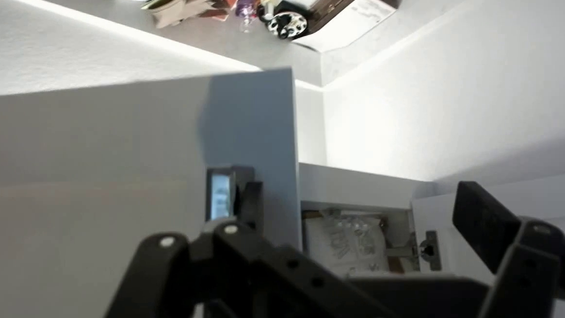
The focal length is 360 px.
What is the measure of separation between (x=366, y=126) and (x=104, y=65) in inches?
23.75

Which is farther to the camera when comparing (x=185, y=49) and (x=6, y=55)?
(x=185, y=49)

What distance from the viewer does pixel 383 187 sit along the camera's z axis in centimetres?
63.6

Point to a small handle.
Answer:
(220, 196)

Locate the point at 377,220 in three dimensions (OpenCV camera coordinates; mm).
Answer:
(193, 124, 722)

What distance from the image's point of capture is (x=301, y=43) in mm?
1024

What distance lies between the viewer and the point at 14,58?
632 mm

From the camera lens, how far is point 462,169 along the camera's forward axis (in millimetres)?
661

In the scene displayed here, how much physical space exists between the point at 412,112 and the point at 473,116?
0.14 m

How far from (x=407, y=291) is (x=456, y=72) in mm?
717

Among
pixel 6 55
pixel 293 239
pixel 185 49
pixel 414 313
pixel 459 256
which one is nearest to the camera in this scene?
pixel 414 313

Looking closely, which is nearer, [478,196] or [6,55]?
[478,196]

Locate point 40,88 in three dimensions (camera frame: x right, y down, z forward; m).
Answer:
(-0.432, -0.127, 0.645)

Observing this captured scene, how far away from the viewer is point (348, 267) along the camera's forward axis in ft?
2.07

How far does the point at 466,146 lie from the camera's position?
0.66m

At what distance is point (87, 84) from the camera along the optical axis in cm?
69.1

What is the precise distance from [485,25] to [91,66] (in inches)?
30.00

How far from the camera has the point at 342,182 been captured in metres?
0.58
